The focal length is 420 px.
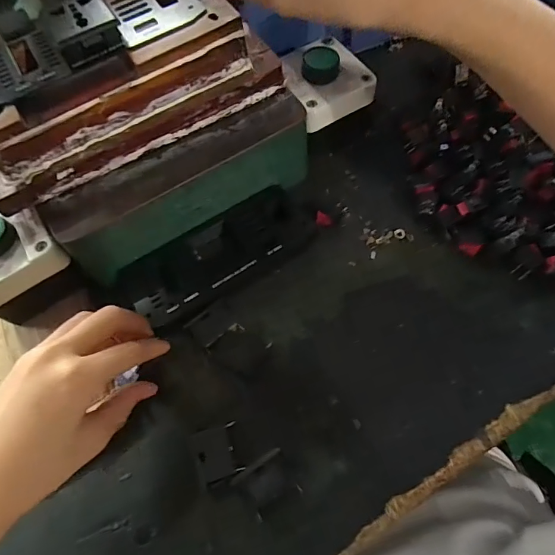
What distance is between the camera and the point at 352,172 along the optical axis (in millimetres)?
358

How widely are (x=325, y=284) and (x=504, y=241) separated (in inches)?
5.27

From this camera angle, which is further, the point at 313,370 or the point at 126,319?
the point at 313,370

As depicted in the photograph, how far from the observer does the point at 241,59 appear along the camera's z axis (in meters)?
0.29

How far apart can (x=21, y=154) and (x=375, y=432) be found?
0.28m

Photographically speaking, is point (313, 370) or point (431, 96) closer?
point (313, 370)

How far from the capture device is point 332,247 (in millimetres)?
326

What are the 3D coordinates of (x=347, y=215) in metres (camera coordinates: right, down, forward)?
(0.057, -0.050, 0.340)

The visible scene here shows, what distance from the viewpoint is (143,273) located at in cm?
32.0

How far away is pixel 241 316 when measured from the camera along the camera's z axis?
30.5cm

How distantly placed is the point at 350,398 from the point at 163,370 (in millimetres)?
129

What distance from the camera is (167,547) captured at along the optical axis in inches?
9.85

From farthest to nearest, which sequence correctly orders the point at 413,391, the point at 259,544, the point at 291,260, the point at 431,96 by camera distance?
the point at 431,96 > the point at 291,260 > the point at 413,391 > the point at 259,544

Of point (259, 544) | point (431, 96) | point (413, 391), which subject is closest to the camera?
point (259, 544)

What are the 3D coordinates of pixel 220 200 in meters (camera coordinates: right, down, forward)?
(-0.043, -0.058, 0.318)

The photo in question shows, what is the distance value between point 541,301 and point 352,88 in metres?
0.21

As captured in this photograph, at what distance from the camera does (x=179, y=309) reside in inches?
11.81

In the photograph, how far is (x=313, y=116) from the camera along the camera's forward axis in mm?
321

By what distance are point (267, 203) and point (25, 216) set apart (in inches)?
6.74

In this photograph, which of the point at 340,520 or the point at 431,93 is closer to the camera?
the point at 340,520

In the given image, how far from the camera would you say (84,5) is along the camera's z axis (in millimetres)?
264

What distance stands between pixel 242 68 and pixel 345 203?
127 mm

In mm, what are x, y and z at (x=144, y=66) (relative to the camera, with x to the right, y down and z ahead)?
(-83, -132, 266)
